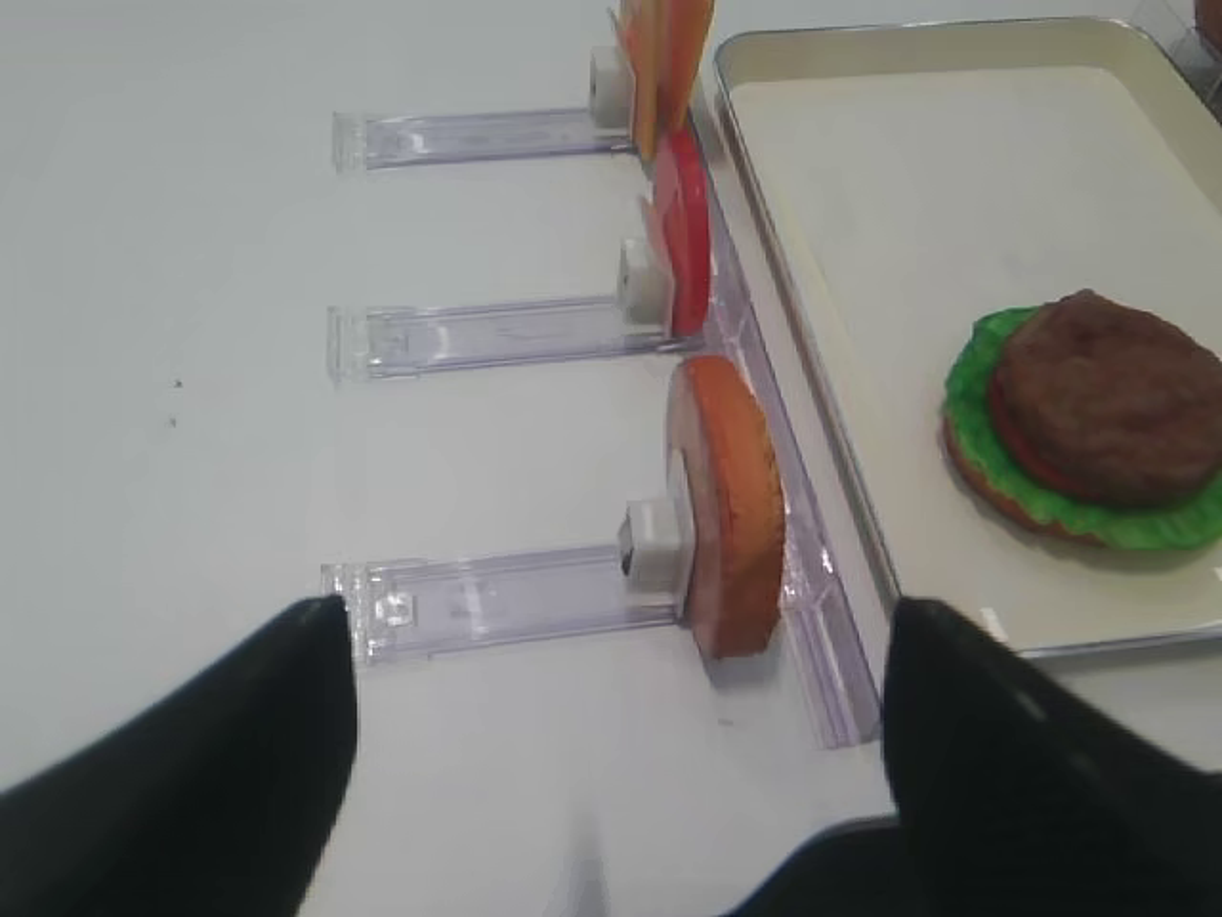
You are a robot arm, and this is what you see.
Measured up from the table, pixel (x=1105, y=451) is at four centimetres.
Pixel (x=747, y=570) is eight centimetres above the table.
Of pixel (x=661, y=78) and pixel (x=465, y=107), pixel (x=465, y=107) is lower.
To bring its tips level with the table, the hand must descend twenty centimetres.
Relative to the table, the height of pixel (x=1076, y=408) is four centimetres.
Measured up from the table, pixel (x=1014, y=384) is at four centimetres.
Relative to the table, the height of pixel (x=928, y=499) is zero centimetres.
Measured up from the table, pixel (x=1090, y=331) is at four centimetres.
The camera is thirty-one centimetres above the table.
